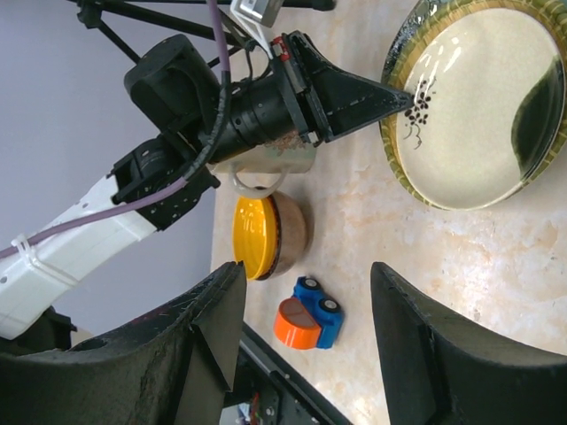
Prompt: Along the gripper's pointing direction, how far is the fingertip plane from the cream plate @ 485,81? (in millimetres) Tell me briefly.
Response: Still 196 mm.

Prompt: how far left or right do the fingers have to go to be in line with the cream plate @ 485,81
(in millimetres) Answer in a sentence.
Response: My estimate is 140 mm to the right.

